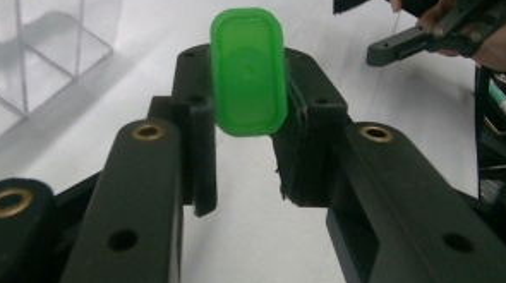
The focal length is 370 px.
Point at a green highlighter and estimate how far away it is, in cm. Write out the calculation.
Location: (247, 47)
Endpoints: (248, 9), (248, 134)
Size in the image = 134 - 9 = 125 px
Actual size: about 3.0 cm
Depth = focal length * actual size / size in the image = 370 * 3.0 / 125 = 8.9 cm
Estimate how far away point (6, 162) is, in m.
0.196
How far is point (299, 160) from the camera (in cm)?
8.8
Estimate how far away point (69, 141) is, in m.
0.215
